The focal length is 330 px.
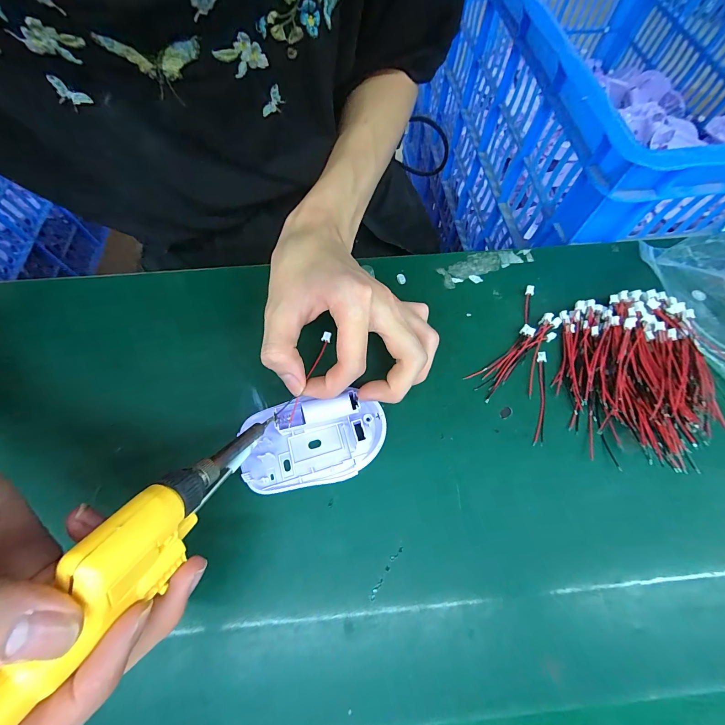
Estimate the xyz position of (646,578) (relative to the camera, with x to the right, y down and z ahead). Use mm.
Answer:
(165, 125, 190)

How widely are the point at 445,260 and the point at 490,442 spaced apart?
161 mm

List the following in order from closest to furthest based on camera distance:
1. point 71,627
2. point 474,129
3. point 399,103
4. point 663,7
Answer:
1. point 71,627
2. point 399,103
3. point 474,129
4. point 663,7

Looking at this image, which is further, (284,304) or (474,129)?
(474,129)

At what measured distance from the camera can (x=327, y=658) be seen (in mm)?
175

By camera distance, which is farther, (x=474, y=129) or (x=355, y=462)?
(x=474, y=129)

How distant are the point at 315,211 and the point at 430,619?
0.269 meters

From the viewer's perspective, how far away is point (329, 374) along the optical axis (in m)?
0.202

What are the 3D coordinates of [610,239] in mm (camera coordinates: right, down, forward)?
(236, -117, 311)

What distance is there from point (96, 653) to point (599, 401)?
0.289 m

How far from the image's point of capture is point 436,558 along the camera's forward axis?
0.641 ft

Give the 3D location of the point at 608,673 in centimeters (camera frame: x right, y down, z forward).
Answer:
(13.0, 16.5, 17.3)

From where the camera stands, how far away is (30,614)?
9.5cm

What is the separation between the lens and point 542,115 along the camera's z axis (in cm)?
32.2

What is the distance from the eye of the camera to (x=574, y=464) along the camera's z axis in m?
0.218

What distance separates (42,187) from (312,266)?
0.225m

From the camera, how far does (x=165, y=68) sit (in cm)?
20.7

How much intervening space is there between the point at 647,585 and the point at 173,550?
253mm

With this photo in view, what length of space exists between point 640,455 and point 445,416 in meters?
0.128

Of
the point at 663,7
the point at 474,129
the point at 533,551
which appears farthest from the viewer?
the point at 663,7

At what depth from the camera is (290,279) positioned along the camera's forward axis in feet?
0.685

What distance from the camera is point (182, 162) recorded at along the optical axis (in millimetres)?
268

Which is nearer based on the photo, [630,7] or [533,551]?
[533,551]
